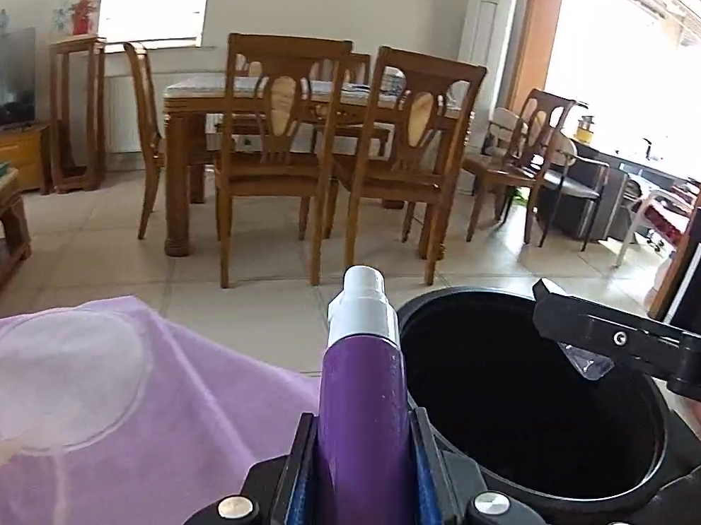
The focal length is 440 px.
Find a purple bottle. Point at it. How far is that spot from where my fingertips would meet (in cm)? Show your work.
Where the fingertips would meet: at (362, 433), depth ≈ 13.1 cm
Purple bottle: at (361, 462), depth ≈ 9.6 cm
Forward = object depth − fingertip depth = 9.6 − 13.1 = -3.5 cm
Right of the fingertips ≈ 0.0 cm
Down from the fingertips ≈ -0.2 cm
Total distance = √(forward² + right² + down²) = √((-3.5)² + 0.0² + (-0.2)²) = 3.5 cm
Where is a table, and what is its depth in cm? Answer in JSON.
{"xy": [161, 436], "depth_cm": 24.7}
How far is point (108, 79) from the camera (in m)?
2.476
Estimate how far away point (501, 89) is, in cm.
337.6
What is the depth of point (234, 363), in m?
0.309
